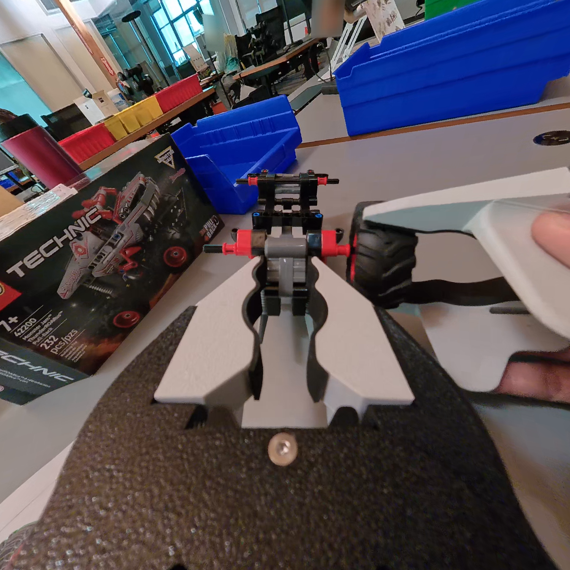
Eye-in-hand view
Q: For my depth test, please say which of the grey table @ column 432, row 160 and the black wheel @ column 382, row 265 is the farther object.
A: grey table
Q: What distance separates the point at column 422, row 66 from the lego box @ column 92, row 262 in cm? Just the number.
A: 49.7
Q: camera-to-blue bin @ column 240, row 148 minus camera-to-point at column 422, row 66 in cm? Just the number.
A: 18.4
